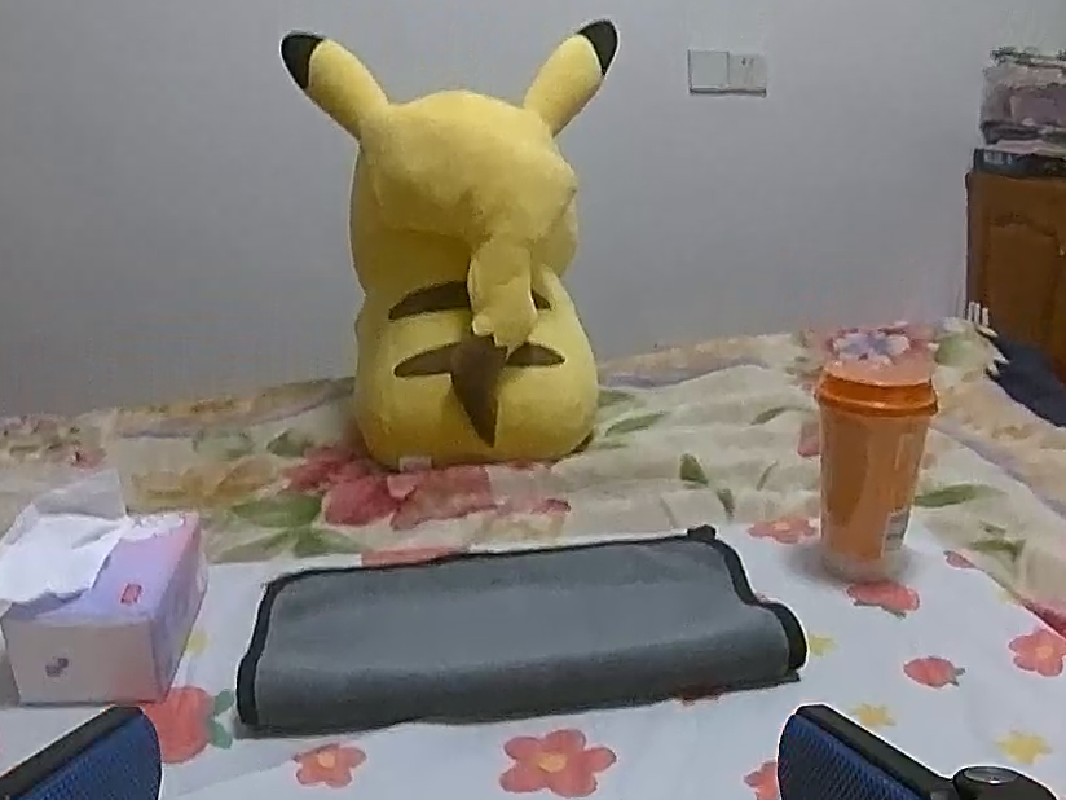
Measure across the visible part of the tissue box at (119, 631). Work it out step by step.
True size ≈ 7.3 cm
Endpoints: (95, 580), (151, 700)
Size in the image = √((151 - 95)² + (700 - 580)²) = 132 px
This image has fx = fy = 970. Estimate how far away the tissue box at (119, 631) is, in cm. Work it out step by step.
Depth = focal length × true size / size in the image = 970 × 7.3 / 132 = 53.6 cm
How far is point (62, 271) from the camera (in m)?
1.771
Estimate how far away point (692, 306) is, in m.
1.955
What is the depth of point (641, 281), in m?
1.926
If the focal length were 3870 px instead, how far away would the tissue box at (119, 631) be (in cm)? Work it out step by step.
Depth = focal length × true size / size in the image = 3870 × 7.3 / 132 = 214.0 cm
